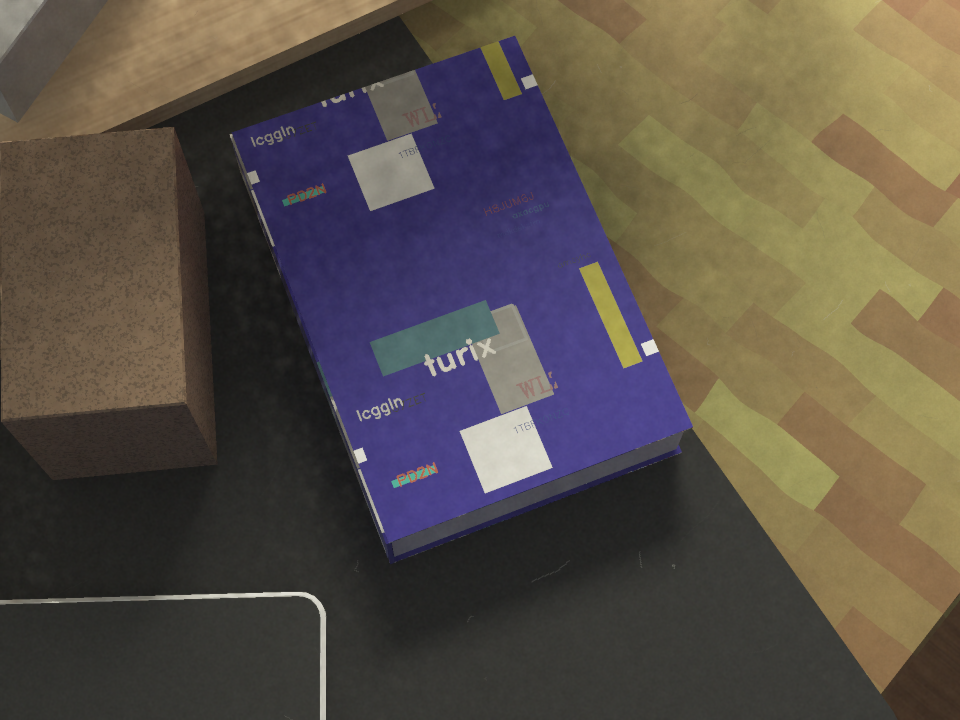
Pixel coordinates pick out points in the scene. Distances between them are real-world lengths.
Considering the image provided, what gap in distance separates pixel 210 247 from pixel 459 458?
0.488 ft

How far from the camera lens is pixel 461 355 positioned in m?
0.637

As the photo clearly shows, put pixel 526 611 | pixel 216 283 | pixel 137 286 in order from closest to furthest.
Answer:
pixel 137 286 < pixel 526 611 < pixel 216 283

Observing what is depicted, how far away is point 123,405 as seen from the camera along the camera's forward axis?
0.584 meters

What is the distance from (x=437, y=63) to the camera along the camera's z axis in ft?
2.228

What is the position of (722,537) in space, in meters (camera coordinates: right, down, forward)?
(0.095, 0.069, 0.651)

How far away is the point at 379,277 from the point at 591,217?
8.7 cm

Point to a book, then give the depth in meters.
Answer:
(458, 297), 0.645 meters

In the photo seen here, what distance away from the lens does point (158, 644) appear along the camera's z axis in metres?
0.627

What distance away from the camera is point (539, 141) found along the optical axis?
2.191 feet

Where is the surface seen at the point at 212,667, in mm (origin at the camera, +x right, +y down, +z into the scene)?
(-100, 115, 624)

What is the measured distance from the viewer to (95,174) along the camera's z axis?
2.012 ft

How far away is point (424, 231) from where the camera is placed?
654 millimetres

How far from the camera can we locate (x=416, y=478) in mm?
621

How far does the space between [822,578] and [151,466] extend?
265 mm

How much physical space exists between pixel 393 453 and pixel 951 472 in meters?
0.223

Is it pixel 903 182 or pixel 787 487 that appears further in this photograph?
pixel 903 182

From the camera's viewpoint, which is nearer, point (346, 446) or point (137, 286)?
point (137, 286)
